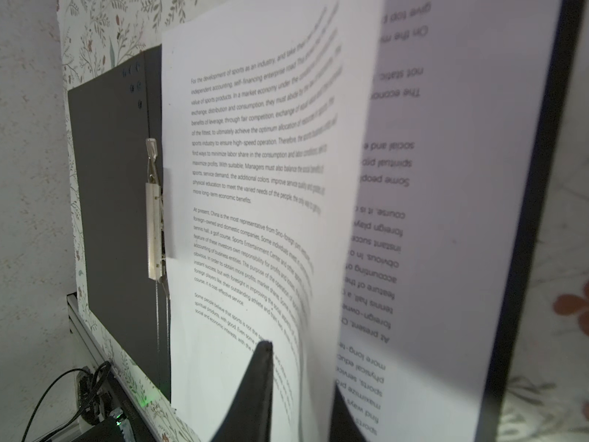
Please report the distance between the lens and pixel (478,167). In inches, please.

3.3 in

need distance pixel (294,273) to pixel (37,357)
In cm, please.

64.8 cm

